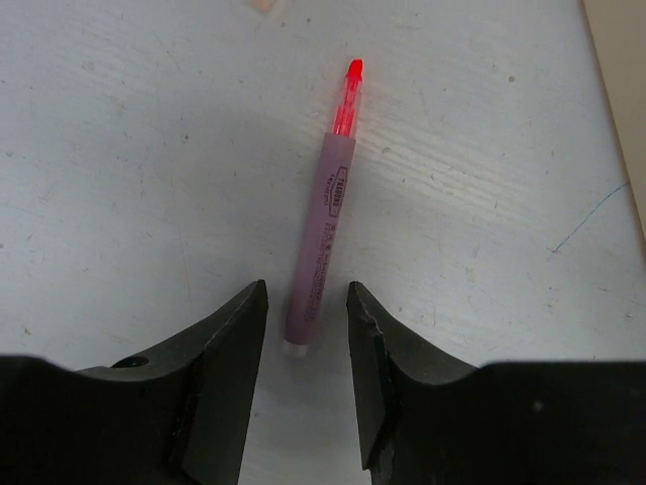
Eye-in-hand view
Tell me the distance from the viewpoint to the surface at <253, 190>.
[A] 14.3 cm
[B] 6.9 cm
A
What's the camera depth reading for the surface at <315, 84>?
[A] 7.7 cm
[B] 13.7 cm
B
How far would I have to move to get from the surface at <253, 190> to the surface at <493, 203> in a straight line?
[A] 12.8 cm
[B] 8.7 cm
B
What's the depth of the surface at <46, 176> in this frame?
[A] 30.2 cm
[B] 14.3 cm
B
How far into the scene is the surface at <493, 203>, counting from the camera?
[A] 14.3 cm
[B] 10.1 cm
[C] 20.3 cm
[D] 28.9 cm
A
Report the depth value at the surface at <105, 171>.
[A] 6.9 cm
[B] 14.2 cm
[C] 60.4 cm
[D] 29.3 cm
B
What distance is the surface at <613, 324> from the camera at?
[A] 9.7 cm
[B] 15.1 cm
B
